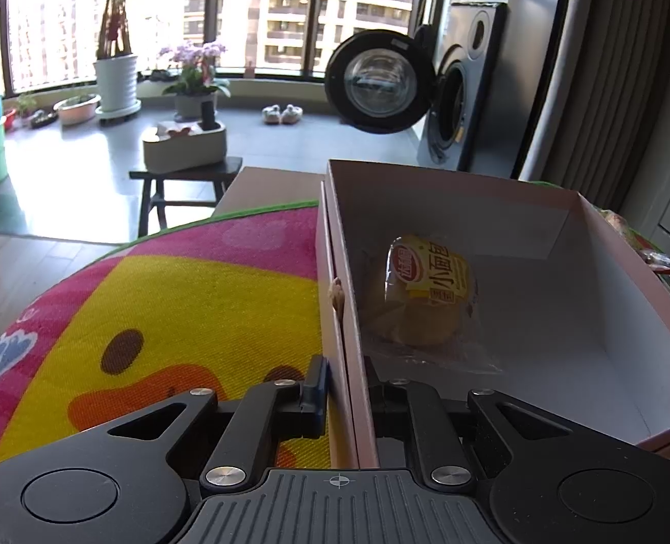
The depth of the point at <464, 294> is 0.197 meters.
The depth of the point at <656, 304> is 0.167 meters.
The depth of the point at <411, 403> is 0.087 meters.
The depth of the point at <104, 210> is 1.222 meters.
